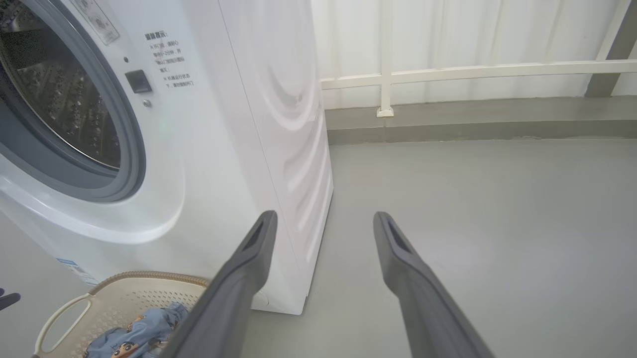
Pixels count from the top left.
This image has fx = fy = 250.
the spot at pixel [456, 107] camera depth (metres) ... 1.088
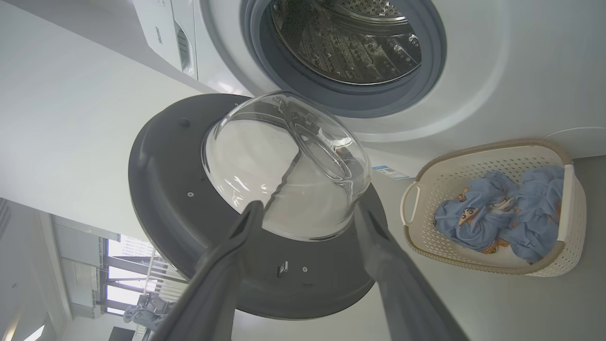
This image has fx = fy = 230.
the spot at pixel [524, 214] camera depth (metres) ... 0.386
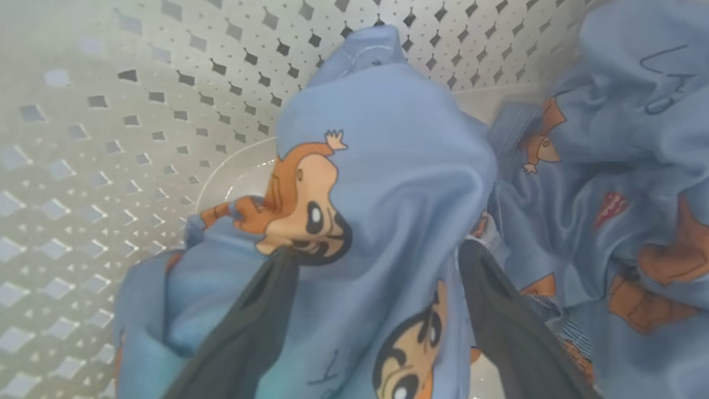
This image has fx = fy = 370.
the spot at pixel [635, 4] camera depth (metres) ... 0.133
